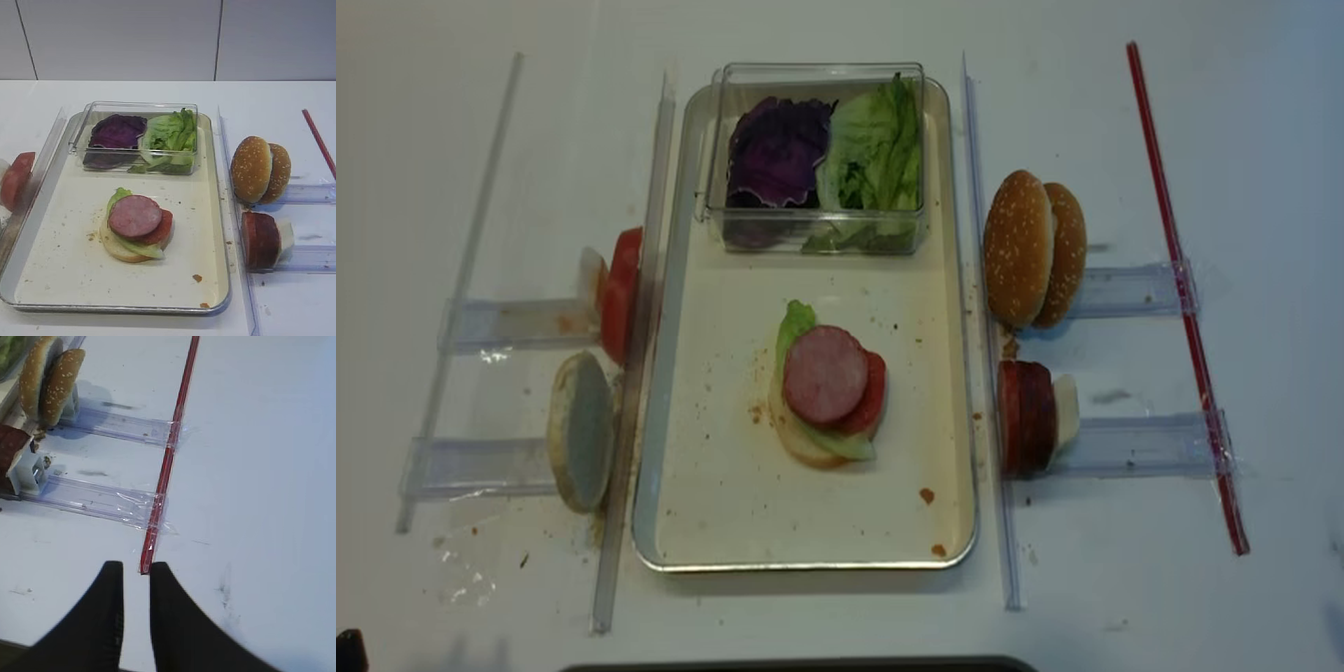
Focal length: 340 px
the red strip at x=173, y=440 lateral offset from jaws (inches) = 2 right
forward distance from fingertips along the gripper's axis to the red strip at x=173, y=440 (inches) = 11
